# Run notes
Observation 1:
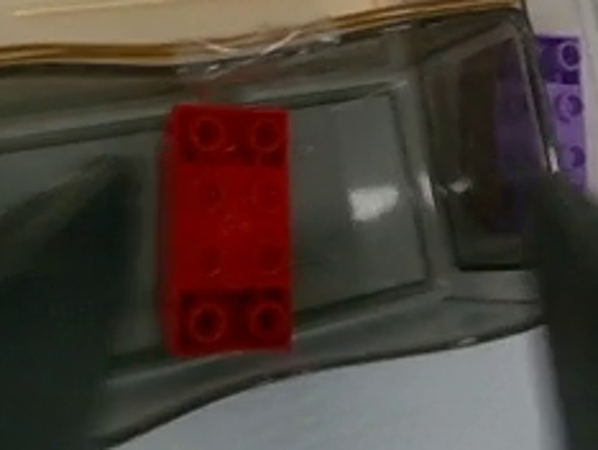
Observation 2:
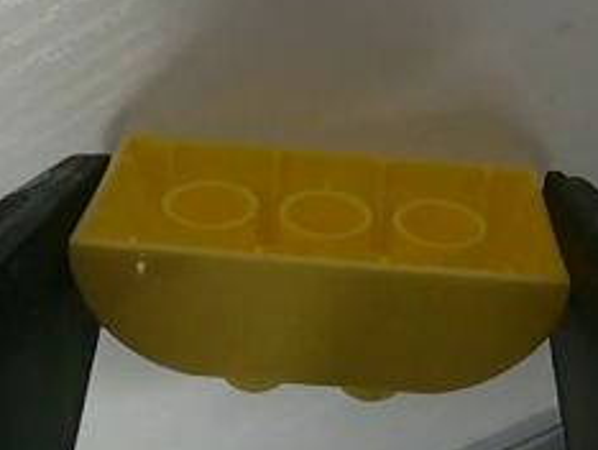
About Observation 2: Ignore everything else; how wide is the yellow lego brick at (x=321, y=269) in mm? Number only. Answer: 33
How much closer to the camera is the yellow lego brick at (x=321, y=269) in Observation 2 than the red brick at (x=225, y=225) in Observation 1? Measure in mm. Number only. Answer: 141
